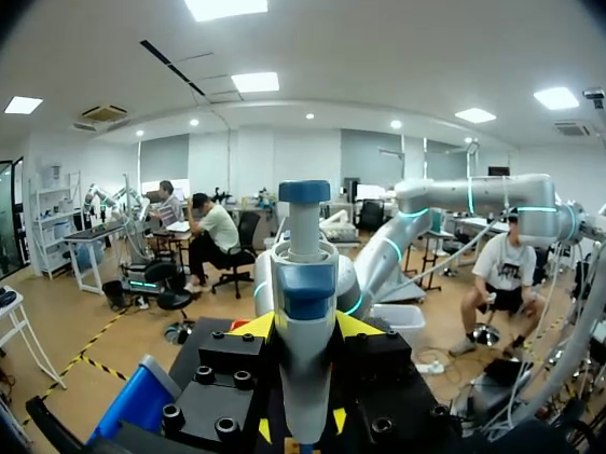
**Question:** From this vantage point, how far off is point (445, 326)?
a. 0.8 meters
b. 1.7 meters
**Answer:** b. 1.7 meters

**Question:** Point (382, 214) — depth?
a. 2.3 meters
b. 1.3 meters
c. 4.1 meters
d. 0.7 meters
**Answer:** c. 4.1 meters

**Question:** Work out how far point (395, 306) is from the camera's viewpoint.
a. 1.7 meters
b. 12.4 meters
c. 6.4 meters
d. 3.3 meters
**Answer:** a. 1.7 meters

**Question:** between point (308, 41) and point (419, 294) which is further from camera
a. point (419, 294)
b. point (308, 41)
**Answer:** a. point (419, 294)

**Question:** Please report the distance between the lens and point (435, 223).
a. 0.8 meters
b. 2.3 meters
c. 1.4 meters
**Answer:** b. 2.3 meters

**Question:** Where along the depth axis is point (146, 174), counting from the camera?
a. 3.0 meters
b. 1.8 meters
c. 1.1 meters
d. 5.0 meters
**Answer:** d. 5.0 meters

